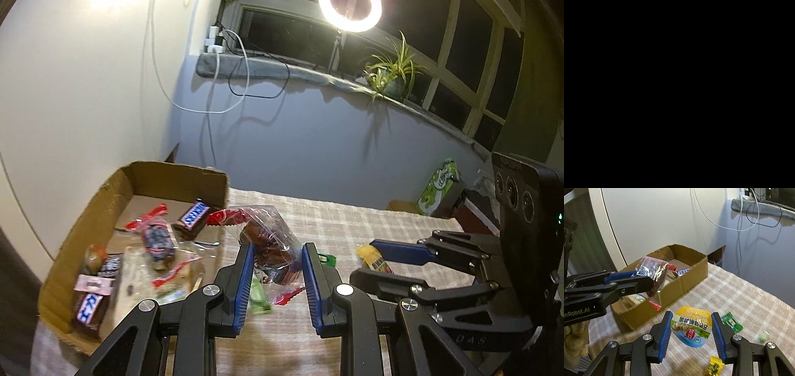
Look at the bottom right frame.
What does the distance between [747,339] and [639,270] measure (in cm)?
22.2

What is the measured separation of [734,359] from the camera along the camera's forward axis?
0.056m

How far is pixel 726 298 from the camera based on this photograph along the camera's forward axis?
0.867ft

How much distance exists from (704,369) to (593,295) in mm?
194

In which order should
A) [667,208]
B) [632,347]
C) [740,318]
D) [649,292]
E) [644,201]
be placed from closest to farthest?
[632,347], [649,292], [740,318], [644,201], [667,208]

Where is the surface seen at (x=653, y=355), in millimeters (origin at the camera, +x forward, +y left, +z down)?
(65, 18, 47)

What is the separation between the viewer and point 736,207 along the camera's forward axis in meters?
0.517

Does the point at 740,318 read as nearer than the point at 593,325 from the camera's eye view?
Yes

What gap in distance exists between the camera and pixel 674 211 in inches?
16.64

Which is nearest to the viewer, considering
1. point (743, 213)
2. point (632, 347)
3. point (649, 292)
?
point (632, 347)

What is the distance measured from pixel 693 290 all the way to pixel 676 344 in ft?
0.476

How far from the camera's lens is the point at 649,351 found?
2.65 inches

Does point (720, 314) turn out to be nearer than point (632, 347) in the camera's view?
No

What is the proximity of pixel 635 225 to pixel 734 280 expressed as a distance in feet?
1.203

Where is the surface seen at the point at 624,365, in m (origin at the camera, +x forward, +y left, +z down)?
(0.061, 0.041, 0.058)

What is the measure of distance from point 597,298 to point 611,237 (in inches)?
12.86

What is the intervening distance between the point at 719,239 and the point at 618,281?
699 mm

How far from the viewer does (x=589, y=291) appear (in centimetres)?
8.6

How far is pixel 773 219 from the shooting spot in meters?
0.393

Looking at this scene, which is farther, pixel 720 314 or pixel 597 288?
pixel 720 314

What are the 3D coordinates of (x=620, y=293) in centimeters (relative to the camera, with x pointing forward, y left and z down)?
(11.1, 6.0, 1.2)

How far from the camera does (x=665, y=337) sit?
0.084m

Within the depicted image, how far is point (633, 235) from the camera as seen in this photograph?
0.373m
